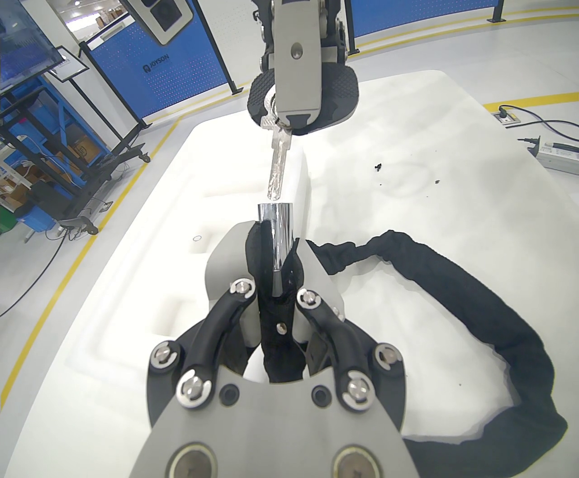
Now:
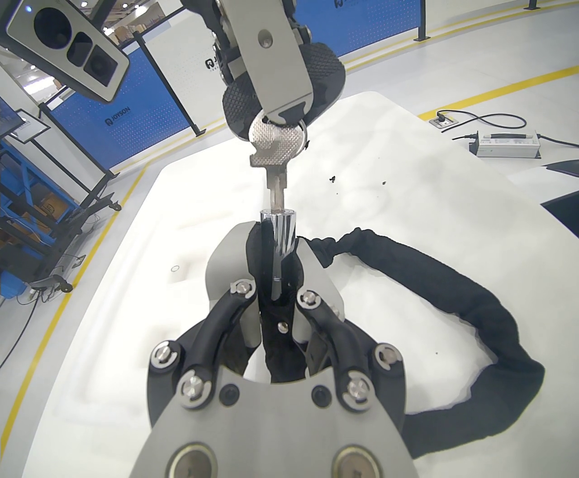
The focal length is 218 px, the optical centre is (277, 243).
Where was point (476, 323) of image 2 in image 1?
[510, 360]
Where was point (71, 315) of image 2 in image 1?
[95, 257]
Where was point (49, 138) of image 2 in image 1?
[87, 79]
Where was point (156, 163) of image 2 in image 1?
[189, 117]
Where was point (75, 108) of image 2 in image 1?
[114, 51]
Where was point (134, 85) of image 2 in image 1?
hidden
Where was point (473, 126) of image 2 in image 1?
[536, 129]
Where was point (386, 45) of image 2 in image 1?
[456, 20]
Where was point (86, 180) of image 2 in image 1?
[119, 127]
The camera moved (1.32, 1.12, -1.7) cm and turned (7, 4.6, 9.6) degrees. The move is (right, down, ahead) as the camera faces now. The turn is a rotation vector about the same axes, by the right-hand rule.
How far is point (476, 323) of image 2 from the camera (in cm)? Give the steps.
Match in image 1: (510, 360)
Lens distortion: too large to triangulate
Depth by eye ~ 15.0 cm
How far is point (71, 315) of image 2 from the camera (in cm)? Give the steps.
Match in image 1: (95, 257)
Lens distortion: too large to triangulate
Depth by eye ~ 140.0 cm
